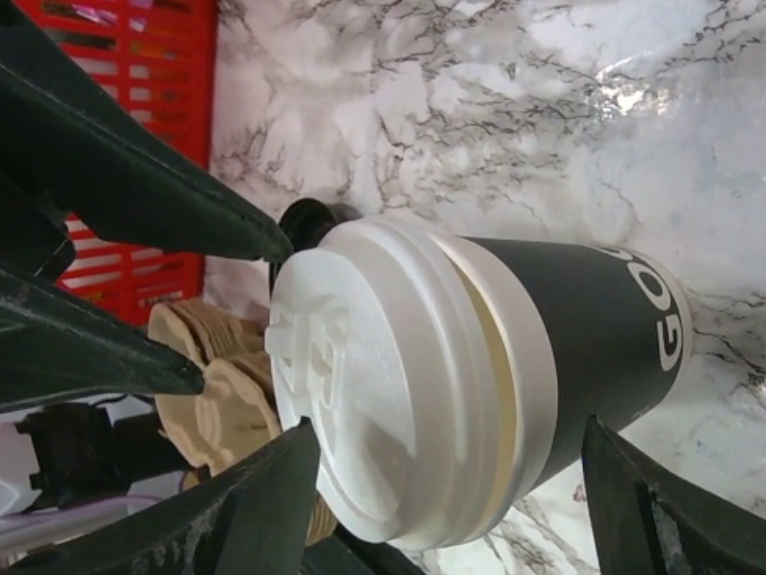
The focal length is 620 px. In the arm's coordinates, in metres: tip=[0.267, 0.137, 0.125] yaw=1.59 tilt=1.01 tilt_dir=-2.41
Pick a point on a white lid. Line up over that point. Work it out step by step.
White lid: pixel (373, 342)
Spot straight below the gripper: (449, 438)
Error right in the image ~ -0.006 m
Error up in the image ~ 0.025 m
Image right, in the arm's axes = (cos(yaw), sin(yaw)) = (cos(1.59), sin(1.59)) = (-0.019, 1.000)
Image up, in the arm's axes = (-sin(yaw), cos(yaw)) = (-1.000, -0.019)
Move = error right * image right + error up * image up = -0.006 * (-0.019, 1.000) + 0.025 * (-1.000, -0.019) = (-0.025, -0.006) m
Target = tip + move = (0.267, 0.137) + (-0.025, -0.006) = (0.242, 0.131) m
Length of the move = sqrt((-0.025)**2 + (-0.006)**2) = 0.026 m
Lined up already (within 0.02 m)? 0.026 >= 0.02, so no
